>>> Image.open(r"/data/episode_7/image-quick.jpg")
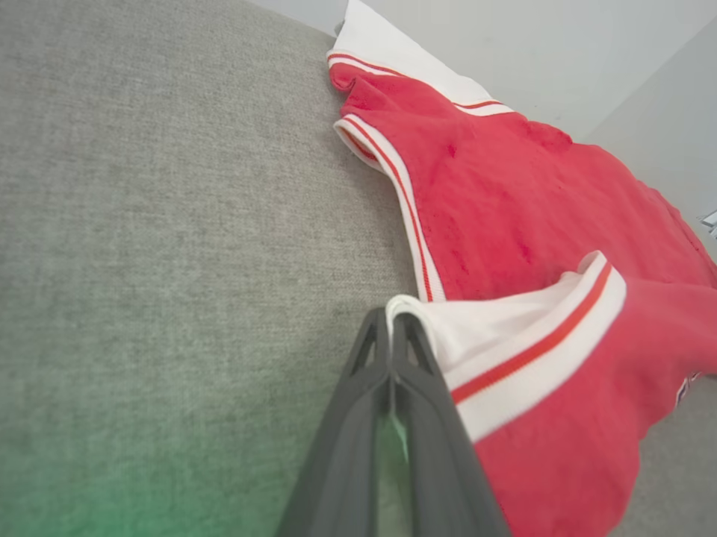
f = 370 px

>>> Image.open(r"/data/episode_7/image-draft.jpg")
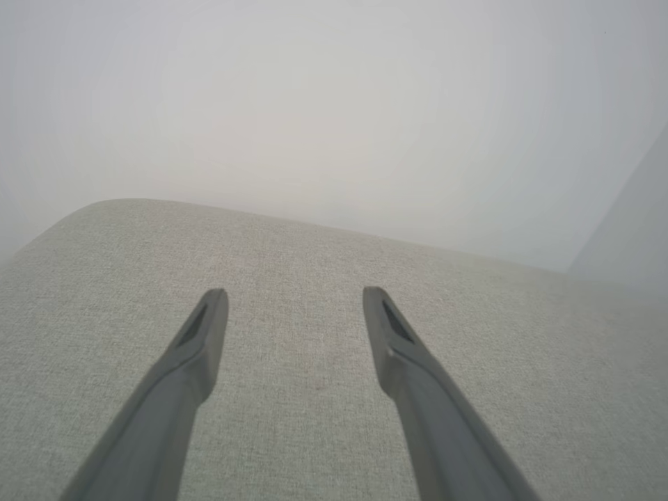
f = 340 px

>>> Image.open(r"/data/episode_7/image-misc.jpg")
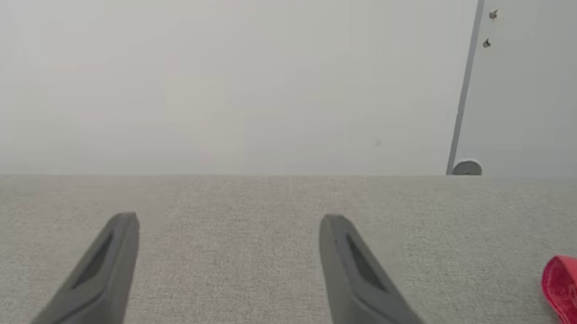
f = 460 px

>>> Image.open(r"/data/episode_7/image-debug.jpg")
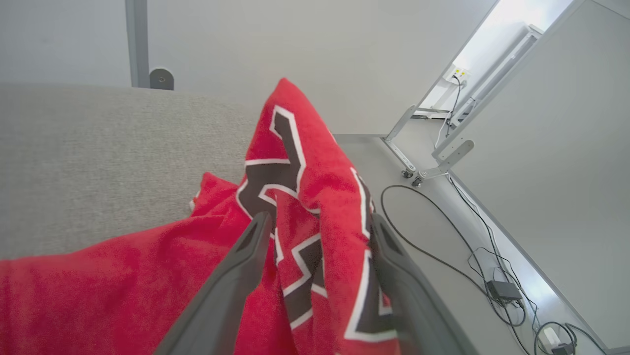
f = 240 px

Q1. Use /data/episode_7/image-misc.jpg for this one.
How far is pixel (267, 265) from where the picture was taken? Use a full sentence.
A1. Pixel (267, 265) appears at a camera distance of 33.5 cm.

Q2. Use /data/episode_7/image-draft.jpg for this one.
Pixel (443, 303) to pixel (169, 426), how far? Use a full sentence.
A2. The vector from pixel (443, 303) to pixel (169, 426) has a length of 34.4 cm.

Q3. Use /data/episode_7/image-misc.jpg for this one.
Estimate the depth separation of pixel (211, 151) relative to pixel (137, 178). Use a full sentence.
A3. Measured from the camera, pixel (211, 151) sits behind pixel (137, 178) by 19.3 cm.

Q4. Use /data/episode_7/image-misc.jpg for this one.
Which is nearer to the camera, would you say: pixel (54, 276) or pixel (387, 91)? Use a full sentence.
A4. The nearer to the camera, of pixel (54, 276) and pixel (387, 91), is pixel (54, 276).

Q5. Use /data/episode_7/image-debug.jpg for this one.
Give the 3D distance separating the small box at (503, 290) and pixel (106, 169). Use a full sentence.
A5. The straight-line distance between the small box at (503, 290) and pixel (106, 169) is 101.8 cm.

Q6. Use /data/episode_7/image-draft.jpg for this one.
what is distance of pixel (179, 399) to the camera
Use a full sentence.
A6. Pixel (179, 399) appears at a camera distance of 7.1 cm.

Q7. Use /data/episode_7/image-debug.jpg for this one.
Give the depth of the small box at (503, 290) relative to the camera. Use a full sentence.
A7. The z-distance from the camera to the small box at (503, 290) is 75.1 cm.

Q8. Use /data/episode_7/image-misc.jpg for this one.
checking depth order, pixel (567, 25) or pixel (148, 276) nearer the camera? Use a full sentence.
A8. The nearer to the camera, of pixel (567, 25) and pixel (148, 276), is pixel (148, 276).

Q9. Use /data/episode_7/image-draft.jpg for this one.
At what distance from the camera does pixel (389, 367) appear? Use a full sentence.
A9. Pixel (389, 367) is at a depth of 8.0 cm.

